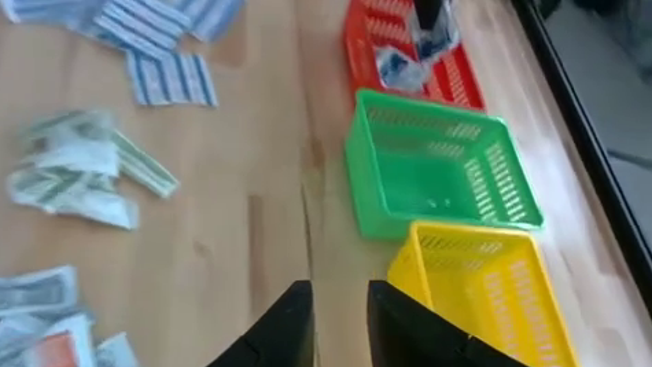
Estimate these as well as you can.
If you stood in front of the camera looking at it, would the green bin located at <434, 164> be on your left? yes
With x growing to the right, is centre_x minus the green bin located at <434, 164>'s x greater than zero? no
